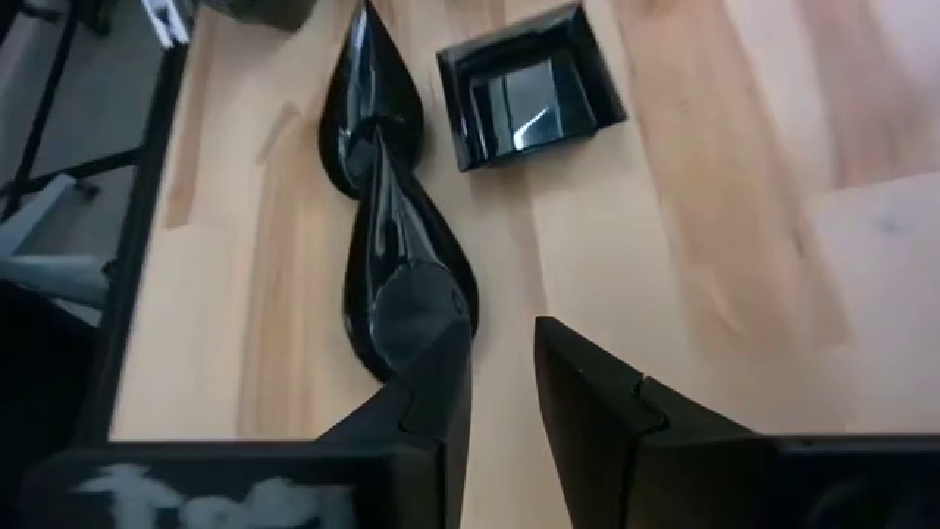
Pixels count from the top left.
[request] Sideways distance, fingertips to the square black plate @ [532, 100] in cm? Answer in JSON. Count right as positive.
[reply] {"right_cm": 1.4}
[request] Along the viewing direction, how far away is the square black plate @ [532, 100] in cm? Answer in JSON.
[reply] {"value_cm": 18.5}
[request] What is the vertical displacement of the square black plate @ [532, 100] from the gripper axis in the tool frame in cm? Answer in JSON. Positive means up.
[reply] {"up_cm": 4.9}
